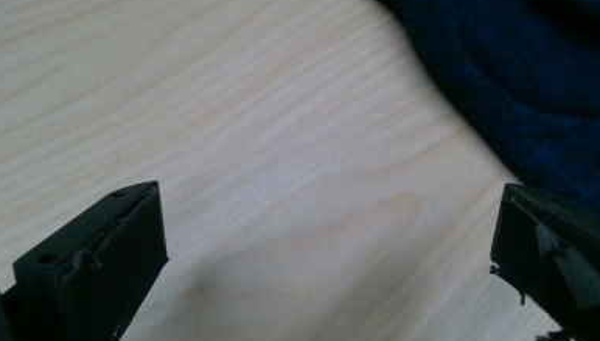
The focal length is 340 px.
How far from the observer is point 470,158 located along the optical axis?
0.141 metres

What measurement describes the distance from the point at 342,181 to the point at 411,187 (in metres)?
0.027

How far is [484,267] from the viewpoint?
0.121 metres

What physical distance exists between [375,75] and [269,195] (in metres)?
0.077

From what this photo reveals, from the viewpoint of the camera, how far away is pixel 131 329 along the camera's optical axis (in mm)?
104

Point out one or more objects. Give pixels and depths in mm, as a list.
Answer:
- garment (527, 75): 140 mm

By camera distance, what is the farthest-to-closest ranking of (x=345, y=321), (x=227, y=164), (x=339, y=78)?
(x=339, y=78), (x=227, y=164), (x=345, y=321)

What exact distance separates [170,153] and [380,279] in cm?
9.2

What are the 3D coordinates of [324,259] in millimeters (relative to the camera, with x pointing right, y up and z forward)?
(8, -31, 118)

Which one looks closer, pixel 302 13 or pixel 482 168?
pixel 482 168

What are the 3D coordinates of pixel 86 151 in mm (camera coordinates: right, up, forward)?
(-84, 7, 131)

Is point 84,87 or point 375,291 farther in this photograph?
point 84,87

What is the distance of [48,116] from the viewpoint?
0.450ft

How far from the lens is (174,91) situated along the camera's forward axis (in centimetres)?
14.7

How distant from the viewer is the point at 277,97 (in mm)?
149

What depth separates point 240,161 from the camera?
0.133 m

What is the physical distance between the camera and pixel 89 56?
0.153m

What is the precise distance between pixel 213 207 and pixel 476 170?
0.106 m
